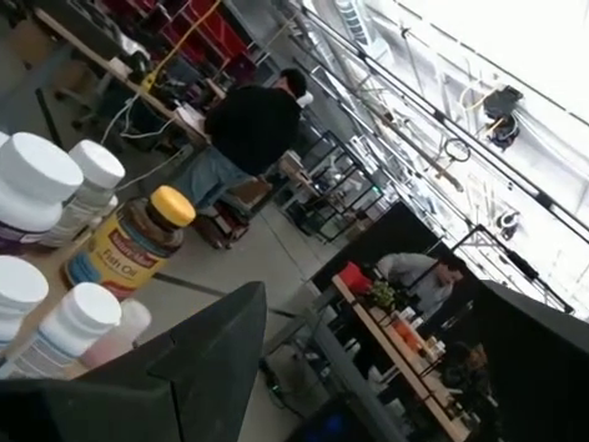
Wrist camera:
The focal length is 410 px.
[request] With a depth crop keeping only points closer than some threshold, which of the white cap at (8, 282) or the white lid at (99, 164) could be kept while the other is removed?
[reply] the white cap
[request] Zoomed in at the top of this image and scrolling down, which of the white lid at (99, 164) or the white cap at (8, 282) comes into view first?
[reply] the white lid
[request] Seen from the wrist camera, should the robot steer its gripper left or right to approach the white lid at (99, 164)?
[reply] left
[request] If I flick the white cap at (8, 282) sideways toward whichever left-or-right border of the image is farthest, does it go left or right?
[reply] right
